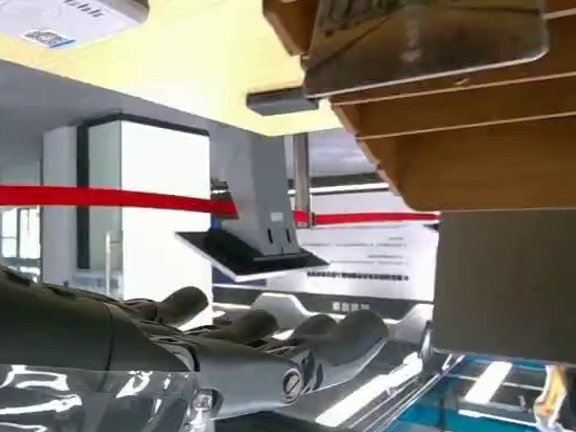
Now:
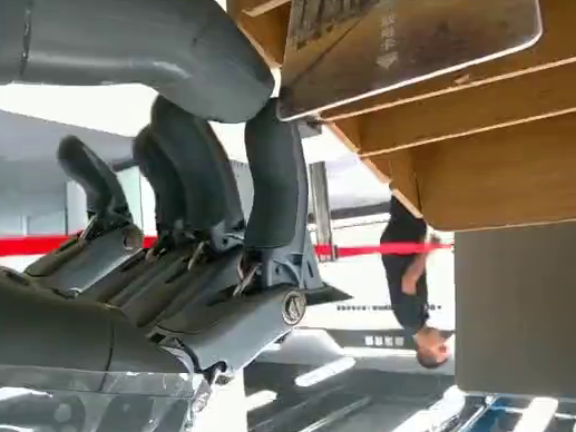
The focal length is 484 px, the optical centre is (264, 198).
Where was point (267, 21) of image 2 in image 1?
[299, 9]
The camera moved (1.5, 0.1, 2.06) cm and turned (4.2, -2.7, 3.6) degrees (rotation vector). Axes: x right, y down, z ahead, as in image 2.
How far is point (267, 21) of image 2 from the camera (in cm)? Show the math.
In image 1: (299, 9)
Lens distortion: small
Without the rotation = (299, 9) rotated by (-4.2, 2.7, -3.6) degrees = (310, 46)
Parallax in x = 310 - 267 = 43 px
Pixels from centre = 310 - 264 = 46 px
Depth = (focal length * move right - pixels from centre * move ahead) / parallax = (484 * 1.5 - 46 * 2.06) / 43 = (726 - 94.76) / 43 = 631.24 / 43 = 14.7 cm
